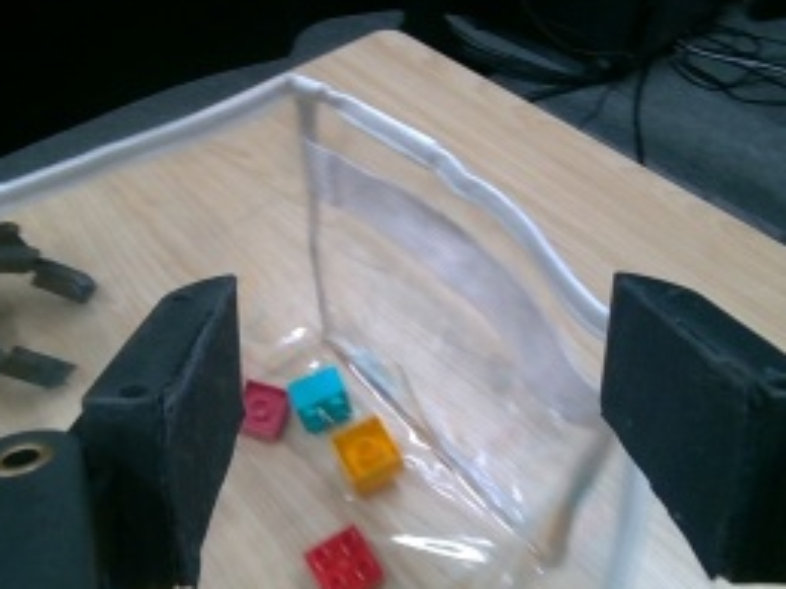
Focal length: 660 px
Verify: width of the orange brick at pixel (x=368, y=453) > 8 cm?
no

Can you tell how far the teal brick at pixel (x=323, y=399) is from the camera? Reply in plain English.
The depth is 38.2 cm.

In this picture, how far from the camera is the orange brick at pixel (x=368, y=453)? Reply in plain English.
It's 37.0 cm away.

